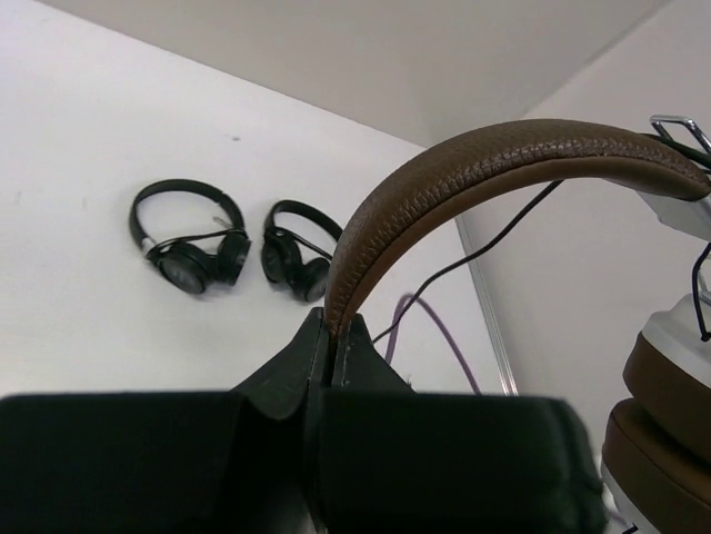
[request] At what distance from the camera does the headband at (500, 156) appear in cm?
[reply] 10.6 centimeters.
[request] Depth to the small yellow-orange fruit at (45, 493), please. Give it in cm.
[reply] I don't see any small yellow-orange fruit in this image.
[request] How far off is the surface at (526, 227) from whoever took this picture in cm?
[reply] 96.3 centimeters.
